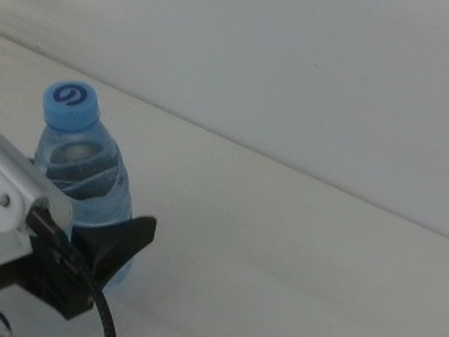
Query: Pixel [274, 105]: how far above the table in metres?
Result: 0.061
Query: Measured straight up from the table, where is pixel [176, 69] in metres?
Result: 0.053
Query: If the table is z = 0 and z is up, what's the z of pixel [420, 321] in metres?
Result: 0.000
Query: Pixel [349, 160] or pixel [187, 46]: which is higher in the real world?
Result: pixel [187, 46]
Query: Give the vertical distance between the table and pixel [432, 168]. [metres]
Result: 0.066
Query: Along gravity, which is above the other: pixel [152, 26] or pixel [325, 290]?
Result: pixel [152, 26]
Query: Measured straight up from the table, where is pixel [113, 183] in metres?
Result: 0.128
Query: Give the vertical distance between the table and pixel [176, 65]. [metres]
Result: 0.057
